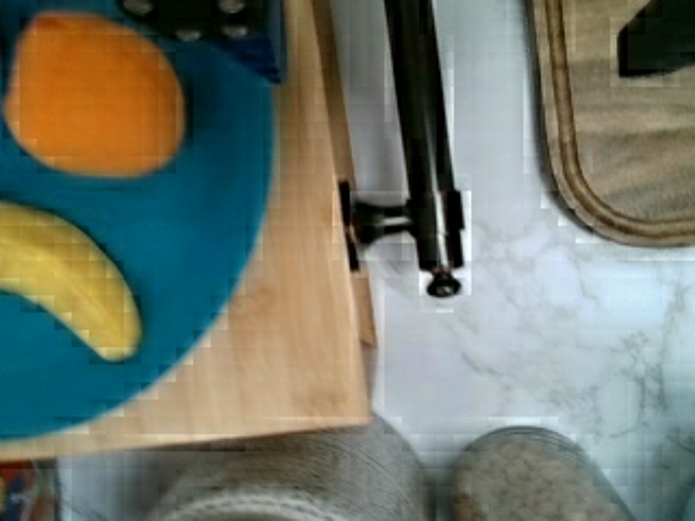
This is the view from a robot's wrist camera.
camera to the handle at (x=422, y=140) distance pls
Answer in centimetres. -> 30.2
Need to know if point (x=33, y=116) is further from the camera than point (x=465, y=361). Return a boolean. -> False
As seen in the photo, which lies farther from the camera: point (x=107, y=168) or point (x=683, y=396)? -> point (x=683, y=396)
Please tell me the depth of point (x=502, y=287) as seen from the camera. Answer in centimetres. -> 39.6
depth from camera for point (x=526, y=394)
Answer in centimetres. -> 40.1
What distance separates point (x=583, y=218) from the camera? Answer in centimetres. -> 36.9
